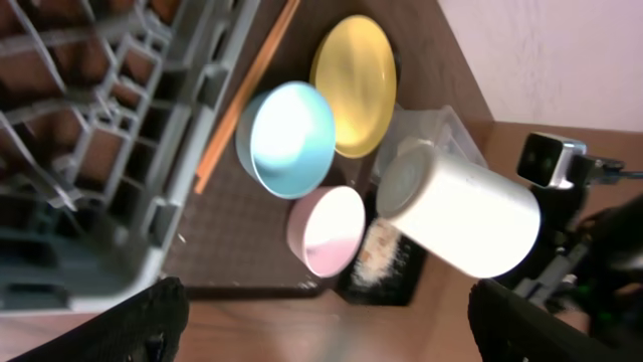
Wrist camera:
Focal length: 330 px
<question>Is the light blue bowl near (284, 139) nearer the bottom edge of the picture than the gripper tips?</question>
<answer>No.</answer>
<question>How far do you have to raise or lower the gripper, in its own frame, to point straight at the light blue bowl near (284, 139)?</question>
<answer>5.3 cm down.</answer>
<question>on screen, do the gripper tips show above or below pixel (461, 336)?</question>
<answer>Above.</answer>
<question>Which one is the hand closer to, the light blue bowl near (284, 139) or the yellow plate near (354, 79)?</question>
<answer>The light blue bowl.</answer>
